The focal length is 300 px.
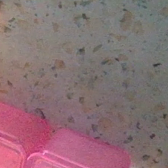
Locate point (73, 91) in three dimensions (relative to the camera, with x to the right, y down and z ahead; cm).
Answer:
(-0.4, 0.2, 9.9)

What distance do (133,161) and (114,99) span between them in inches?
0.86

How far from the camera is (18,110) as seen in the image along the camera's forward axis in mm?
106

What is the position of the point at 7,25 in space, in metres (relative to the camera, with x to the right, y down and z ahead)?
(-0.026, -0.020, 0.100)

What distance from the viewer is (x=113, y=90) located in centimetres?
9.5

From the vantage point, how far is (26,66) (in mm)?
102

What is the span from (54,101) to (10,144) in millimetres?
23

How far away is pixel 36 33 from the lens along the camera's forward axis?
9.8cm

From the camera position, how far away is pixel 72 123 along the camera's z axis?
10.2 cm

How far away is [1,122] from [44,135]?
14 mm

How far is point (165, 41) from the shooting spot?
87mm

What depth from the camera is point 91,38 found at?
0.305 feet

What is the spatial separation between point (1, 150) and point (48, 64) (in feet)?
0.104

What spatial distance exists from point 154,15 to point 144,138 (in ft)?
0.126

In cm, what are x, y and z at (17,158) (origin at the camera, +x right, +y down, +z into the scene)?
(-1.9, 2.1, 8.5)

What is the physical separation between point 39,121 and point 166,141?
0.137 ft

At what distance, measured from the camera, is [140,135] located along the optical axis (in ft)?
0.318

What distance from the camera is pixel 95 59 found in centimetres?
9.4
